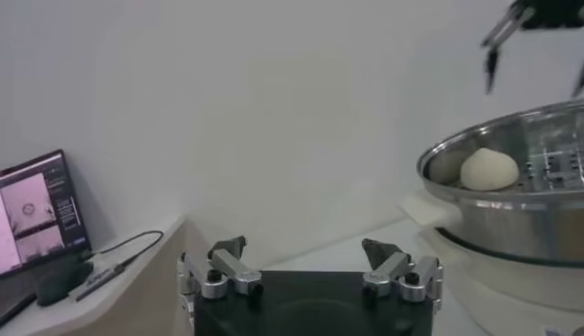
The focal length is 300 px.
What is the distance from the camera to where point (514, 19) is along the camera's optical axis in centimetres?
35.0

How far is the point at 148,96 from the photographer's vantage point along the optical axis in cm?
68.5

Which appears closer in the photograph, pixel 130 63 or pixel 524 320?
pixel 524 320

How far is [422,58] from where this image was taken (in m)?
0.65

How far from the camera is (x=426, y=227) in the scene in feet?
1.11

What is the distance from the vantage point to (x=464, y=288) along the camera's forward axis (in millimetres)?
402

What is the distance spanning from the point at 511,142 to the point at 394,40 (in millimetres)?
321

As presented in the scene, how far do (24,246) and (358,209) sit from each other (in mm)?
802

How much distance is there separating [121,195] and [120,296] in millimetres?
340

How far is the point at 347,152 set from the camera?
2.296ft

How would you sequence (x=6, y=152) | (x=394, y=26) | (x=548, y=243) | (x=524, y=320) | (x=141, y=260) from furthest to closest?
(x=6, y=152)
(x=394, y=26)
(x=141, y=260)
(x=524, y=320)
(x=548, y=243)

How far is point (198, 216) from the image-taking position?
2.424ft

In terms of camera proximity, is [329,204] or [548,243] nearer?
[548,243]

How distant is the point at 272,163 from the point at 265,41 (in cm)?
27.2

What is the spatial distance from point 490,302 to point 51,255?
0.88m

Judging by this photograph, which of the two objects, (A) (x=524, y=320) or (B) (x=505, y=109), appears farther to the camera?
(B) (x=505, y=109)

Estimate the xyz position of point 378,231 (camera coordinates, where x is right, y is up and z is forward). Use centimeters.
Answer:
(20.4, -15.0, 72.2)

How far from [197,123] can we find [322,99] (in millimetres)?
293

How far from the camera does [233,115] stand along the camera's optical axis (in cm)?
68.9

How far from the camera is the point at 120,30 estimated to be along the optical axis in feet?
2.16

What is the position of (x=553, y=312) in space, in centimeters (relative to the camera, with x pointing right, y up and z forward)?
(26.4, -14.6, 30.3)

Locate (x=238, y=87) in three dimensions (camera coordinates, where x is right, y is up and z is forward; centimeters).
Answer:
(-12.4, 18.4, 67.6)

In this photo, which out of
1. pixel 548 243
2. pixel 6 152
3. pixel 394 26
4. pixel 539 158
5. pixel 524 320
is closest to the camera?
pixel 548 243
